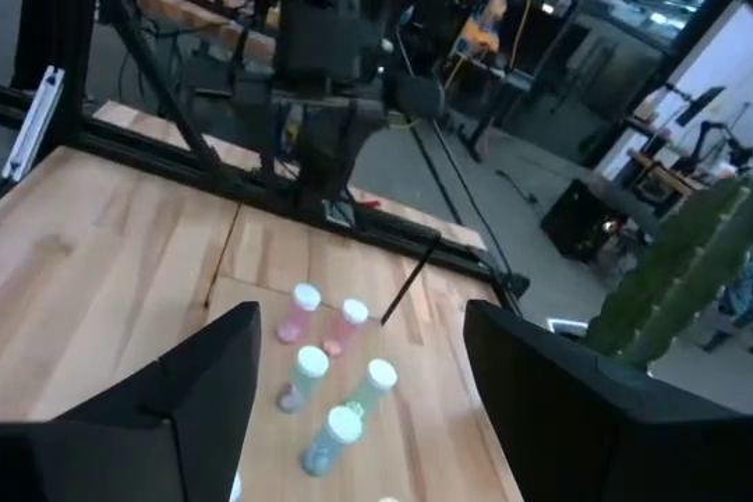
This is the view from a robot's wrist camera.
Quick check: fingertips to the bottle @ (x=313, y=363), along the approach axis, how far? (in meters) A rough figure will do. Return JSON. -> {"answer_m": 0.21}
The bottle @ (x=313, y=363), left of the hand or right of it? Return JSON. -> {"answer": "left"}
